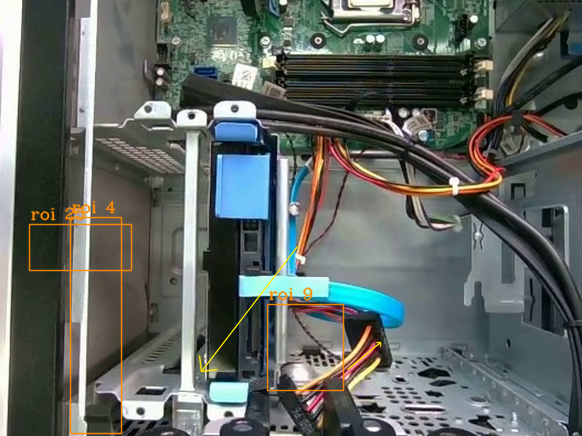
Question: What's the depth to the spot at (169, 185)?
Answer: 32.9 cm

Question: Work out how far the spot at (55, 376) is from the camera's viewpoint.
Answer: 15.7 cm

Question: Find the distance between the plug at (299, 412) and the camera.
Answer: 15.6 cm

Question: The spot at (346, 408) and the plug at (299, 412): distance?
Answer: 3.4 cm

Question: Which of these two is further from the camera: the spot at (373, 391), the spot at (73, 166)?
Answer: the spot at (373, 391)

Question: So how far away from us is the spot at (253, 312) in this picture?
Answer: 18.1 cm

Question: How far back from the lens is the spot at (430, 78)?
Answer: 31.9 cm

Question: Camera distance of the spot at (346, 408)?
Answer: 12.8 cm

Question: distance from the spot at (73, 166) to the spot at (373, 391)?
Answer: 19.2 cm

